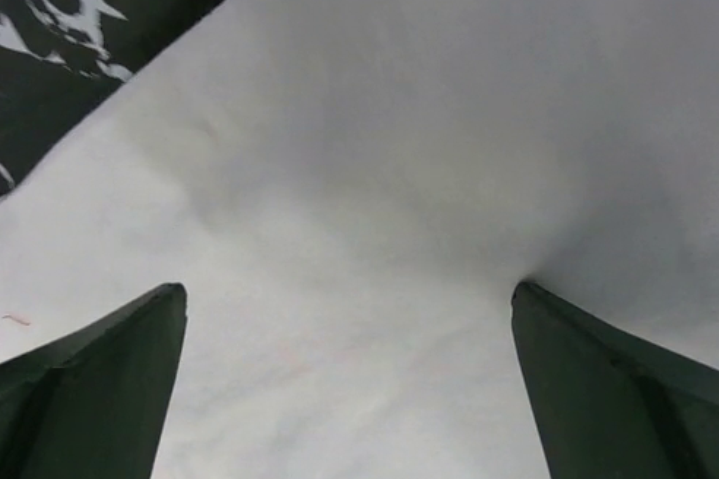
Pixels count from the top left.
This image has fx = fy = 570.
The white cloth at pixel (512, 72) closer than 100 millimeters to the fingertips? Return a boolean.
true
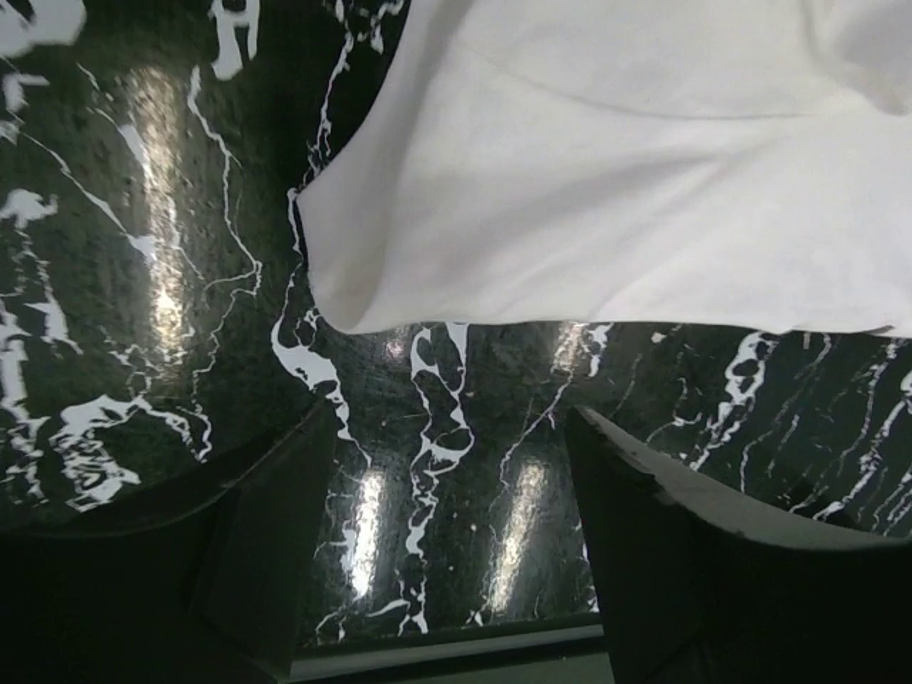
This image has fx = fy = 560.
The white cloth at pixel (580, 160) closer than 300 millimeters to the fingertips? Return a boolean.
true
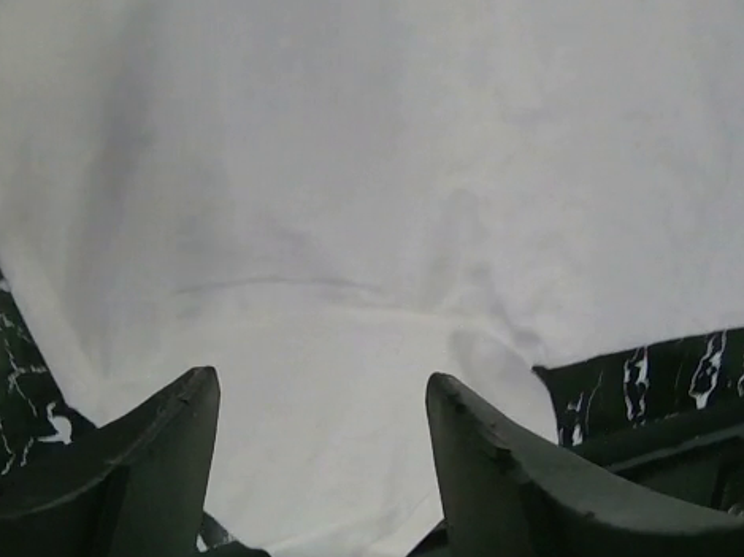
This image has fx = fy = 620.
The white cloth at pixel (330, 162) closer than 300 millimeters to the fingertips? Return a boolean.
true
